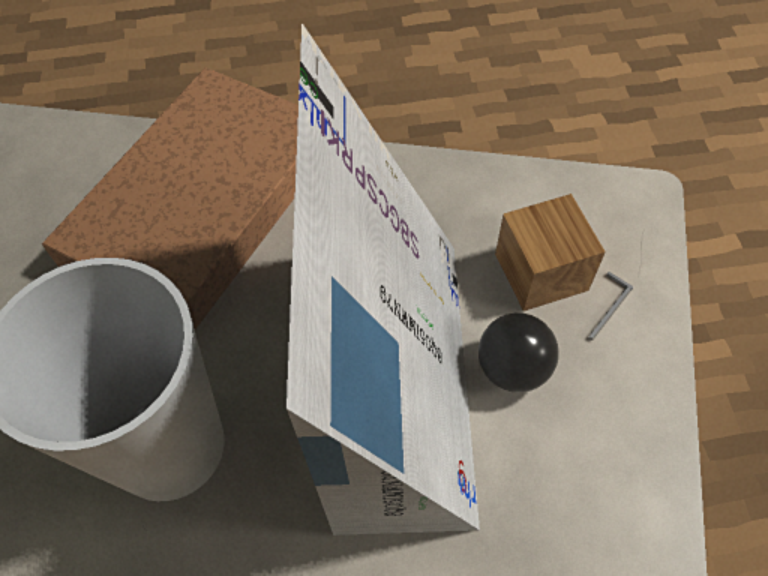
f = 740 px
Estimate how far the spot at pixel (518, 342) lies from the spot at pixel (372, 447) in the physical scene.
12.2 cm

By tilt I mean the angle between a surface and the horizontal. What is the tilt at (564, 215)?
0 deg

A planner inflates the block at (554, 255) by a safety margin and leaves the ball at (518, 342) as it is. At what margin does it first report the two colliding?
1.5 cm

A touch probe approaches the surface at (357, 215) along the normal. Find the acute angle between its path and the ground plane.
23 deg

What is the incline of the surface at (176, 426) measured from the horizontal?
84 deg

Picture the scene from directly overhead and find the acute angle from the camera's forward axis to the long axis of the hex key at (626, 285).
42 deg

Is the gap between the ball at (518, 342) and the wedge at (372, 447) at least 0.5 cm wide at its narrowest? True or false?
true

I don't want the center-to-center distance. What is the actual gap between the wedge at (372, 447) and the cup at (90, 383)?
4.3 cm

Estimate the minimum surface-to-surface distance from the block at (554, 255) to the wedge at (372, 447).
2.3 cm

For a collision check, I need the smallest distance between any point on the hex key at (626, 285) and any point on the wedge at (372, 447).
6.7 cm

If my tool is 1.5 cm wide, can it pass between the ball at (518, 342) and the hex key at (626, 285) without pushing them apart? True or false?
true

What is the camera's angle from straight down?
30 deg

